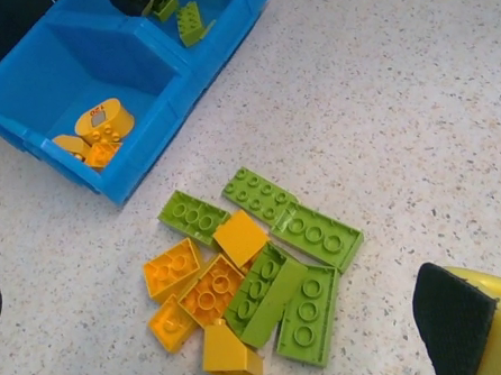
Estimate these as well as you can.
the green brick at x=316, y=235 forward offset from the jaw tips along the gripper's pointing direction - 19.3 centimetres.
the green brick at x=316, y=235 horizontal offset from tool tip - Right by 8.3 centimetres.
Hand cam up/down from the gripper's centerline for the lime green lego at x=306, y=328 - Down.
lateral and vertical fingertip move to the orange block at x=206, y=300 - Right by 0.0 centimetres, down by 19.2 centimetres.
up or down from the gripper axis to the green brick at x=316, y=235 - Down.
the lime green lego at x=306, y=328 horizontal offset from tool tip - Right by 6.8 centimetres.
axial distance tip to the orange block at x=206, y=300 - 16.6 centimetres.
